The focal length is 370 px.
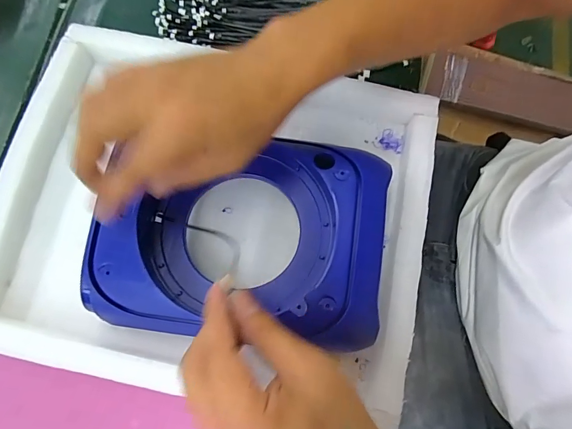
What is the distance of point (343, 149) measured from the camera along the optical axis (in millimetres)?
308

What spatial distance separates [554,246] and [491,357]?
121 millimetres

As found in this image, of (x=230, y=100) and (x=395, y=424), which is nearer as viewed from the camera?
(x=230, y=100)

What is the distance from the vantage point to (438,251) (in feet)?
1.469

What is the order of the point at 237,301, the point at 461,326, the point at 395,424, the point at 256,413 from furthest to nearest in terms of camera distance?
the point at 461,326
the point at 395,424
the point at 237,301
the point at 256,413

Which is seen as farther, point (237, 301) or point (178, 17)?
point (178, 17)

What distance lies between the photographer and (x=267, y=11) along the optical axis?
15.63 inches

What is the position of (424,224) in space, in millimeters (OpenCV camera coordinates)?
(114, 8, 309)

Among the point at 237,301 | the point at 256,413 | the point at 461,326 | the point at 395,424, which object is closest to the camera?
the point at 256,413

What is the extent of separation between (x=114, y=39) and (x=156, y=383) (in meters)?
0.306

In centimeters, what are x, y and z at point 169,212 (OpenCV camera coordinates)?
(-9.7, -0.2, 31.1)

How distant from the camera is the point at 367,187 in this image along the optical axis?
0.985ft

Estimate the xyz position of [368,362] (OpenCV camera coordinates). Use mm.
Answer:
(67, 121, 305)

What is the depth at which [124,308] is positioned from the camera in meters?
0.274

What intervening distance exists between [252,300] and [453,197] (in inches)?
14.07

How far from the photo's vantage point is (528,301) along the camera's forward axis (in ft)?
1.105

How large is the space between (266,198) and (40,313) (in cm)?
21.4

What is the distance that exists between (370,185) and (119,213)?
18.8 cm

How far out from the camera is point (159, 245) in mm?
302

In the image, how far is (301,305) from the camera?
27.2cm

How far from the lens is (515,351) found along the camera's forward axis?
34.3 cm

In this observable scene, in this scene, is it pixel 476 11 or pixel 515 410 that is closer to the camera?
pixel 476 11

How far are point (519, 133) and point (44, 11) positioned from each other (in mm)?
944
